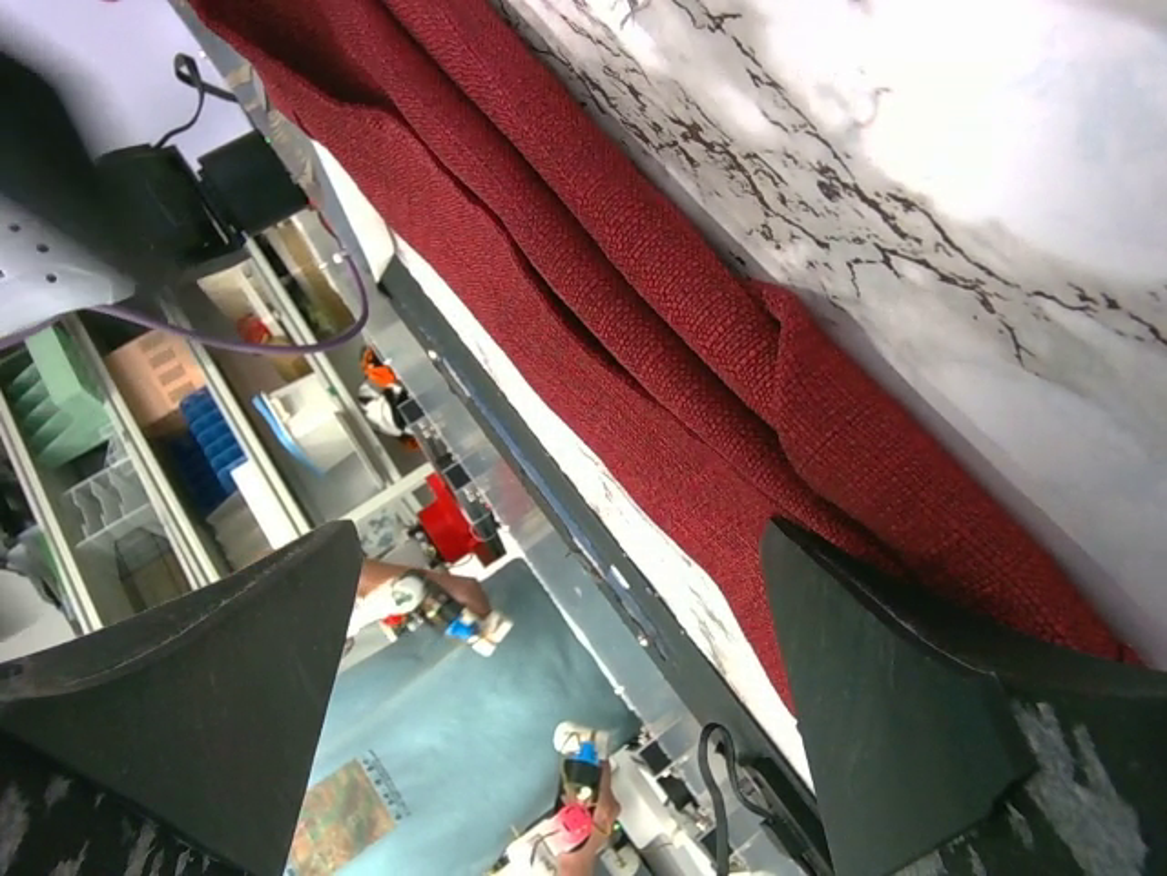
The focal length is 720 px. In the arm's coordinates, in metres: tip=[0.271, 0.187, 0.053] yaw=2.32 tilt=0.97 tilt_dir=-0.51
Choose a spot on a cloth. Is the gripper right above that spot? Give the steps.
Cloth: at (690, 373)
Spot straight below the gripper: (666, 460)
Offset right in the picture ≈ -0.003 m
Offset up in the picture ≈ 0.031 m
Picture right, in the arm's axes = (cos(yaw), sin(yaw)) = (cos(2.32), sin(2.32)) = (-0.681, 0.732)
Picture up, in the arm's axes = (-sin(yaw), cos(yaw)) = (-0.732, -0.681)
Move = offset right × picture right + offset up × picture up = -0.003 × (-0.681, 0.732) + 0.031 × (-0.732, -0.681) = (-0.021, -0.023) m
Target = tip + move = (0.271, 0.187) + (-0.021, -0.023) = (0.250, 0.164) m
Length of the move = √((-0.021)² + (-0.023)²) = 0.031 m
Lined up (within 0.02 m)? 0.031 ≥ 0.02, so no
